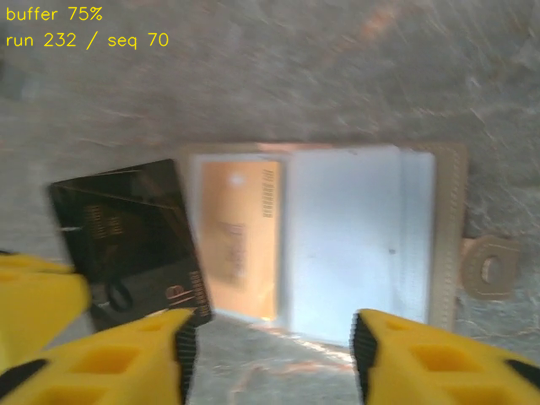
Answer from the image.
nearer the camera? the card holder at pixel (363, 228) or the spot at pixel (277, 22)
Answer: The card holder at pixel (363, 228).
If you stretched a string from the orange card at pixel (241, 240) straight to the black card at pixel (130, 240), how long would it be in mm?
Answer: About 58 millimeters.
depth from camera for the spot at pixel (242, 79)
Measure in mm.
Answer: About 193 millimeters.
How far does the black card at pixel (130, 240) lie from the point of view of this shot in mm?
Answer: About 148 millimeters.
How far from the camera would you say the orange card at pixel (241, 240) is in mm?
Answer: About 184 millimeters.
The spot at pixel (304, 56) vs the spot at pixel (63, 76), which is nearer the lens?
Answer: The spot at pixel (304, 56).
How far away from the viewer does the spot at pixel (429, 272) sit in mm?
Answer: About 139 millimeters.
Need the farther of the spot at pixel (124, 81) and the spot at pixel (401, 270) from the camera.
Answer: The spot at pixel (124, 81).
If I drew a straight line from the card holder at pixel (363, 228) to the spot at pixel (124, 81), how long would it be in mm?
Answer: About 202 millimeters.
